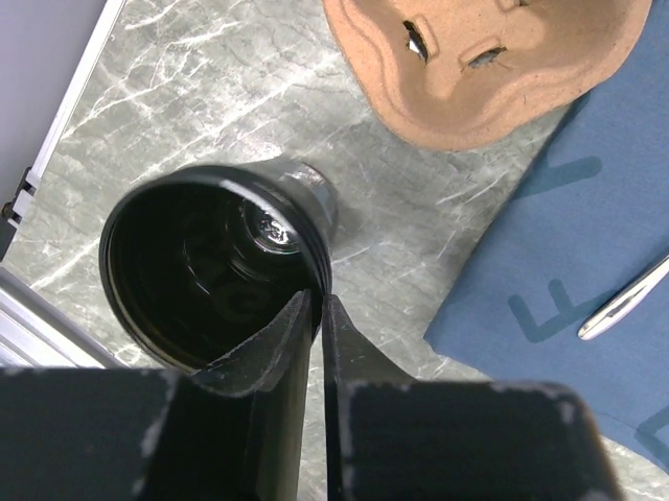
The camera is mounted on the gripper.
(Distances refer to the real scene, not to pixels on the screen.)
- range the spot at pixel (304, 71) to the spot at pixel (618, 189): 18.0 cm
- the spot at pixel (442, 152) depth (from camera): 22.9 cm
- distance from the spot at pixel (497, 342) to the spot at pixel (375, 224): 10.4 cm
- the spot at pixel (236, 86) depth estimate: 23.7 cm
